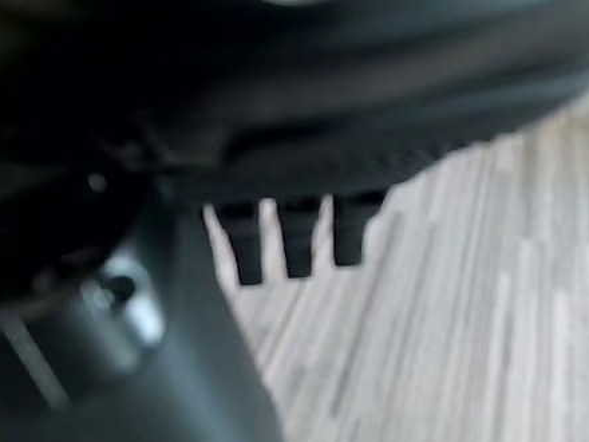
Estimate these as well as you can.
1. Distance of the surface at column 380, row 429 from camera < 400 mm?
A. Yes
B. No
B. No
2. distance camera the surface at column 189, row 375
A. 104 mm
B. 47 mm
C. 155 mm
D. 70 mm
D. 70 mm
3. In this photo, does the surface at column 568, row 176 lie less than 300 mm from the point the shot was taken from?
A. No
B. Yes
A. No
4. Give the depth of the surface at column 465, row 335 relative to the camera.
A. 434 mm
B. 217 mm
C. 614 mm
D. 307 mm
C. 614 mm
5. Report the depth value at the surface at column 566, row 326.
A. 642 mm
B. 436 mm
A. 642 mm
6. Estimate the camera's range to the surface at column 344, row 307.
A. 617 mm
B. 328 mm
A. 617 mm
